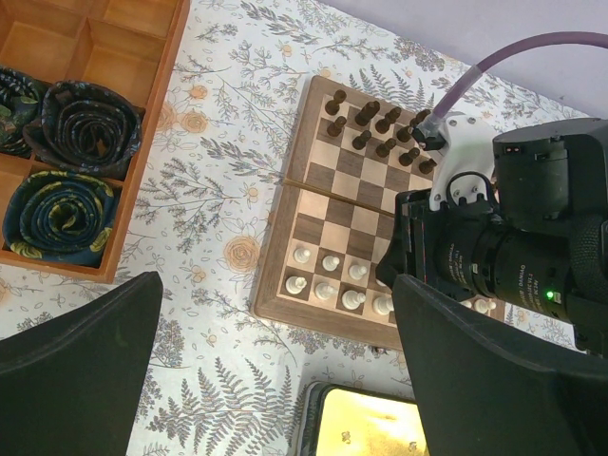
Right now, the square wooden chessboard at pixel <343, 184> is 32.8 centimetres from the gripper tips.
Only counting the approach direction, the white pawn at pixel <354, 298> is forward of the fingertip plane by 14.1 centimetres.
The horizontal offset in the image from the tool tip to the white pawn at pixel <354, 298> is 7.5 centimetres right.
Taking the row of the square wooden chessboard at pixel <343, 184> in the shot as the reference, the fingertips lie below it.
